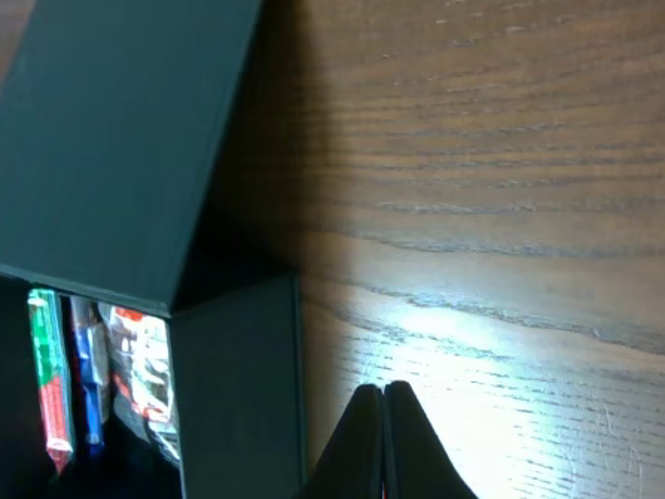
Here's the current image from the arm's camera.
Estimate the distance from the camera to the surface at (512, 142). Give it in inches.
7.2
Between the surface at (359, 401) and the surface at (386, 289), how far is it (inches)?
5.8
Which is farther out, the surface at (49, 35) or the surface at (359, 401)?
surface at (49, 35)
